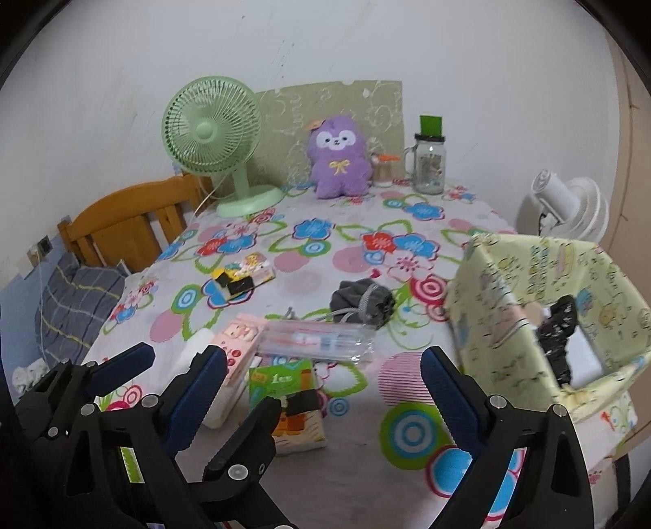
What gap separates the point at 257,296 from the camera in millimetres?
306

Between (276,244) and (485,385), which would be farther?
(276,244)

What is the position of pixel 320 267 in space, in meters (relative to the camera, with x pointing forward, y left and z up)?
(0.340, 0.004, 0.016)

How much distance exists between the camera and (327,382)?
0.20m

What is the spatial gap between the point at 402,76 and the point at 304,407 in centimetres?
72.0

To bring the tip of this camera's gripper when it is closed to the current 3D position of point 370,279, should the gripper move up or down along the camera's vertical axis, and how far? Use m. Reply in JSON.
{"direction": "up", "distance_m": 0.036}

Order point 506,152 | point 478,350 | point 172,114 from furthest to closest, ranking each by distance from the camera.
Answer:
point 506,152 → point 172,114 → point 478,350

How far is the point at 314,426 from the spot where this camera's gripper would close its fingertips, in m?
0.07

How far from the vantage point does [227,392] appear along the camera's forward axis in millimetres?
183

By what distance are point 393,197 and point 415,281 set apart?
0.30 meters

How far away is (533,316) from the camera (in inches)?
7.28

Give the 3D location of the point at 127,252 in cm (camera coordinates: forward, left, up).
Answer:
(77.6, 78.4, 10.7)

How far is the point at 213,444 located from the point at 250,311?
15.9 cm

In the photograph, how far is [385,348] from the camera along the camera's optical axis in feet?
0.74

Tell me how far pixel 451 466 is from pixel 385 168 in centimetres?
59.2

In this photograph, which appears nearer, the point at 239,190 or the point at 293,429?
the point at 293,429

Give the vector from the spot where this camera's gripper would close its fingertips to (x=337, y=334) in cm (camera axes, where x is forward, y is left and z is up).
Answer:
(8.4, -1.1, -1.1)

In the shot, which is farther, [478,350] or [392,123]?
[392,123]

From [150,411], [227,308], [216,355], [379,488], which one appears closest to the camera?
[150,411]

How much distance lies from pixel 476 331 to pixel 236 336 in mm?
210

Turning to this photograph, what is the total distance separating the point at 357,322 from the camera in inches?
9.28

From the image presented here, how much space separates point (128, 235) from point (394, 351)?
986 mm

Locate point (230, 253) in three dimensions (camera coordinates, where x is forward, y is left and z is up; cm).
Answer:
(40.4, 15.8, 4.3)

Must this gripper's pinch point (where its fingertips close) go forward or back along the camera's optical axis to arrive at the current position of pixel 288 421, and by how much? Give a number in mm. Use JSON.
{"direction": "forward", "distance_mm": 26}

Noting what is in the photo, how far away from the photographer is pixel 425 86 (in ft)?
1.56

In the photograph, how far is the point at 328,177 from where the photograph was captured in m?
0.52

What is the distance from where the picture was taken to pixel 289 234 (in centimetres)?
43.0
